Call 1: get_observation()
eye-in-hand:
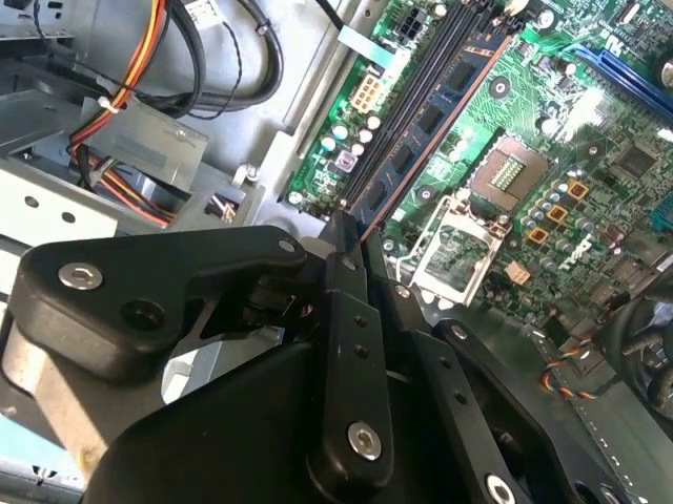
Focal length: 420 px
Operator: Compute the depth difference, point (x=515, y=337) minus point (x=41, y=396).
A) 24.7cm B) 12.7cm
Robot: A
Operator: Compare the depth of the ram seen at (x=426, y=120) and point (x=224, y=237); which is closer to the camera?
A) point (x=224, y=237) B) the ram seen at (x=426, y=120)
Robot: A
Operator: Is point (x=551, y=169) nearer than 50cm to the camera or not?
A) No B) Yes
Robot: B
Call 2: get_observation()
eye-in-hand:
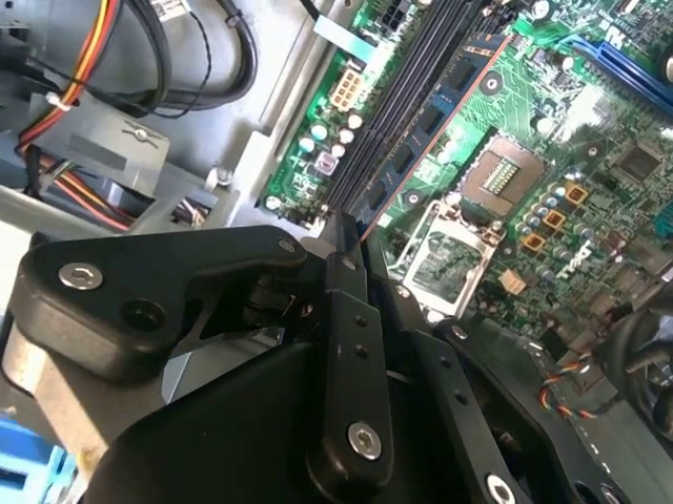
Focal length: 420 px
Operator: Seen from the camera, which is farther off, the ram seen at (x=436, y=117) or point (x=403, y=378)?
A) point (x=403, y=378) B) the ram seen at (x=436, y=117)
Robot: B
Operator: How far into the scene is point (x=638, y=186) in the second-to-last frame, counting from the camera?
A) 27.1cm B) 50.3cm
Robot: A
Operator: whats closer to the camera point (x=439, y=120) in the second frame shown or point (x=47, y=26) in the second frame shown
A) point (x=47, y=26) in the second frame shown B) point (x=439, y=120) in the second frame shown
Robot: B
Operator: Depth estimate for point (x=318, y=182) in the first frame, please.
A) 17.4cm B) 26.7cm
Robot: B
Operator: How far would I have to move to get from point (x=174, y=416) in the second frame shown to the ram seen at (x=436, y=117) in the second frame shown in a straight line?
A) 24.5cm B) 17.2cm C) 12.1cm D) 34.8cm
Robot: C
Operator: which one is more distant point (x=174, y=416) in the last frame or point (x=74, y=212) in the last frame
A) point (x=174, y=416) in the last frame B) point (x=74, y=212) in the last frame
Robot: B
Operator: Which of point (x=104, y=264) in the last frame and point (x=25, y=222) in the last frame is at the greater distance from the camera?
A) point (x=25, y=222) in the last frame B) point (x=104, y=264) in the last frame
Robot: A
